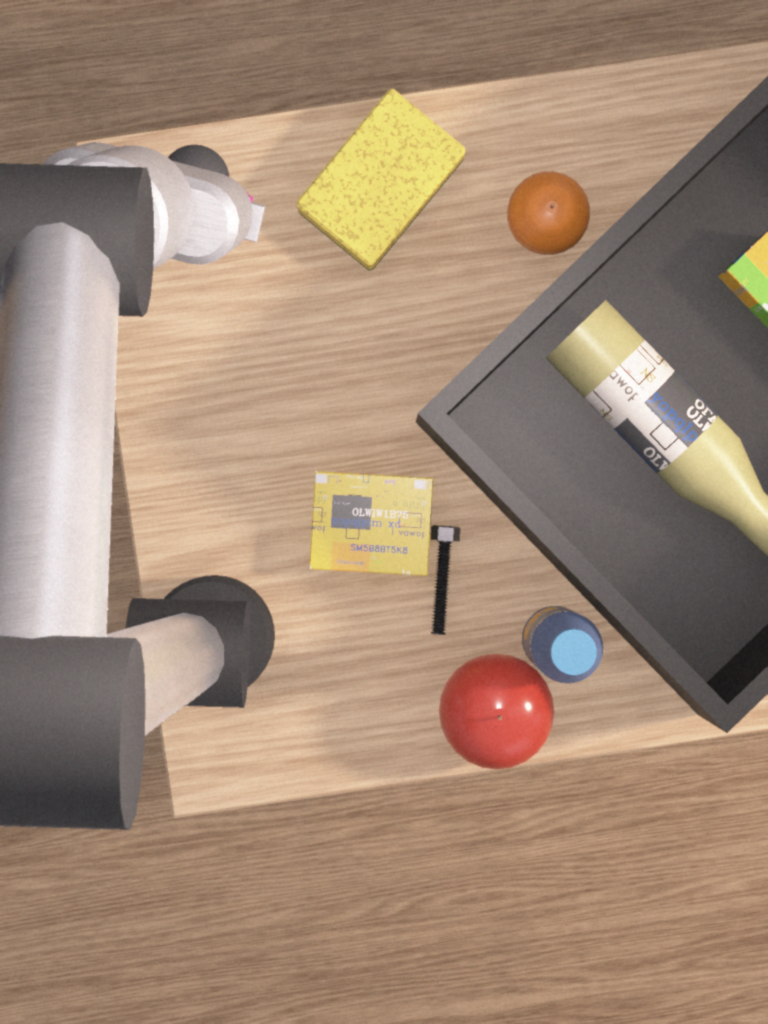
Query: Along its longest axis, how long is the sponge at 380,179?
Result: ~0.1 meters.
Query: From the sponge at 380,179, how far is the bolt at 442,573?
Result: ~0.3 meters.
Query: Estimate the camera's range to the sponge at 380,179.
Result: ~1.4 meters.
